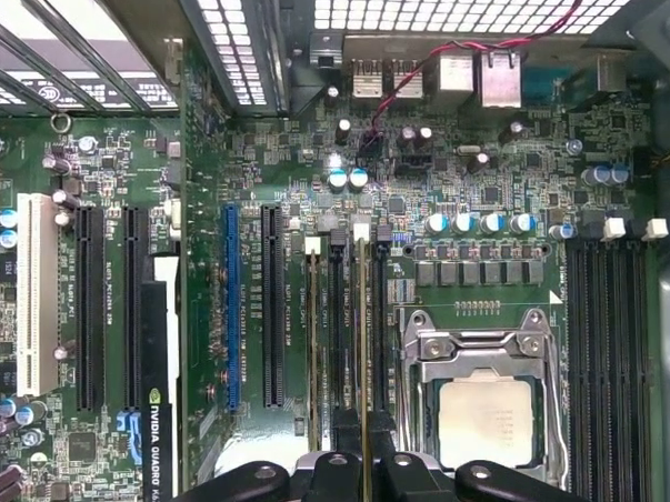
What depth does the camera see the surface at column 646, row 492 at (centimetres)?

20.4 centimetres

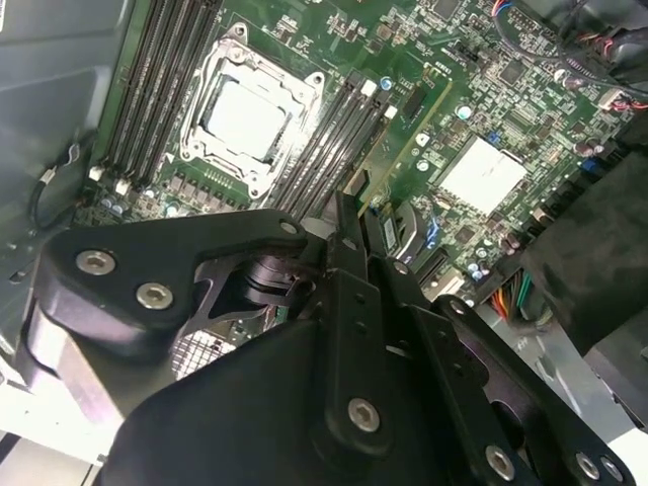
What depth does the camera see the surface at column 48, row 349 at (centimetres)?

7.2 centimetres

